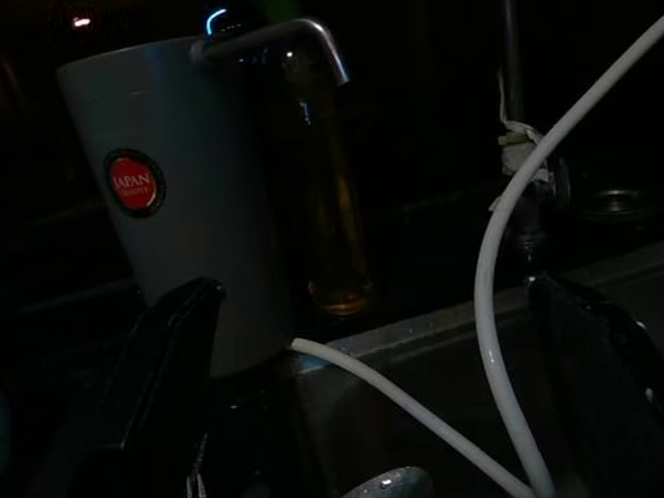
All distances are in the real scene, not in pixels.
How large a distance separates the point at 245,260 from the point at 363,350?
0.13 m

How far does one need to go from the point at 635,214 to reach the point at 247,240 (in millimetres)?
381

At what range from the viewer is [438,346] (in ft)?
1.44

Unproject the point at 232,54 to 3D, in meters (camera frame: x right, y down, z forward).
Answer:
(-0.062, -0.120, 0.314)

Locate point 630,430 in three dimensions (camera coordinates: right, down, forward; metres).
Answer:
(0.041, 0.025, 0.072)

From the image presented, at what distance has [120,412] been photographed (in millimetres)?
67

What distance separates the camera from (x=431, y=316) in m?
0.45

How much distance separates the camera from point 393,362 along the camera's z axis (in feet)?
1.43

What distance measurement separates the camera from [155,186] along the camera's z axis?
1.113ft

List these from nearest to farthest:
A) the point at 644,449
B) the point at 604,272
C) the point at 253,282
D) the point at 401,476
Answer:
the point at 644,449
the point at 401,476
the point at 253,282
the point at 604,272

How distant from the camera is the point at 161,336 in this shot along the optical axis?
0.08 m

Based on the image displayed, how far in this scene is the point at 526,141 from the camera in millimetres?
469

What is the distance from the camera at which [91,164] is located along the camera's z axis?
0.35 metres

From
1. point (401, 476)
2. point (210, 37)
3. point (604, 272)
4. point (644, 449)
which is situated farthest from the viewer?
point (604, 272)

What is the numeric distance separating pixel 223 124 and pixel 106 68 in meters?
0.08

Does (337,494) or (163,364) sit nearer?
(163,364)

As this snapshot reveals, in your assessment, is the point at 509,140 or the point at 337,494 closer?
the point at 337,494

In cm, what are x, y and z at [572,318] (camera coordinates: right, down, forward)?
(4.1, 1.2, 8.9)

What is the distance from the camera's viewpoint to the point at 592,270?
0.47 metres

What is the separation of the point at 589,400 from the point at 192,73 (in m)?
0.31

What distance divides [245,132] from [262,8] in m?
0.11

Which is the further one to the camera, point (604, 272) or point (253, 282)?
point (604, 272)
